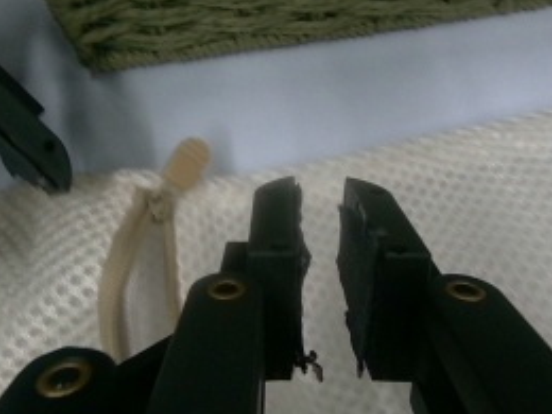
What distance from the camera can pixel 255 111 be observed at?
173 mm

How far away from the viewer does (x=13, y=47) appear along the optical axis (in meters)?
0.174

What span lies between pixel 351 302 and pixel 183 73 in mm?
121

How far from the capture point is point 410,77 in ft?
0.592

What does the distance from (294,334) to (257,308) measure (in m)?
0.012

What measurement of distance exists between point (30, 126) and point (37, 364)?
0.230 ft

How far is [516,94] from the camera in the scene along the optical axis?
18.1cm

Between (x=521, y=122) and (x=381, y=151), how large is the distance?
0.047m

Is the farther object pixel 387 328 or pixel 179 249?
pixel 179 249

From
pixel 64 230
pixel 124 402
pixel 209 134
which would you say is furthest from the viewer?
pixel 209 134

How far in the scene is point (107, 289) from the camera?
113 millimetres

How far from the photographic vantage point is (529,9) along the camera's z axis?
19.2 cm

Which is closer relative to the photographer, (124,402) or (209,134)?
(124,402)

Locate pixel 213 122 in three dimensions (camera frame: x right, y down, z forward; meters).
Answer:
(-0.023, -0.032, 0.171)

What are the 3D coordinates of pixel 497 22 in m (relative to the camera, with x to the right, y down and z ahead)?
(0.092, -0.077, 0.190)

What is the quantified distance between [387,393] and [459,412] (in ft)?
0.246

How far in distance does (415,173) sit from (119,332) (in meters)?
0.103

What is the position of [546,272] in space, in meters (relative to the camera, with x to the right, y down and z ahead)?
(0.075, 0.018, 0.129)

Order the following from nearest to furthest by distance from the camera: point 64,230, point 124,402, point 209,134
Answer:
point 124,402
point 64,230
point 209,134

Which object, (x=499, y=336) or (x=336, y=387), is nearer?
(x=499, y=336)

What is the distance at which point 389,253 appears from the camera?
2.88 inches

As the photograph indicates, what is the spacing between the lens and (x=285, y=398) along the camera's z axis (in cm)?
12.9

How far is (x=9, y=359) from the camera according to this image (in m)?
0.112
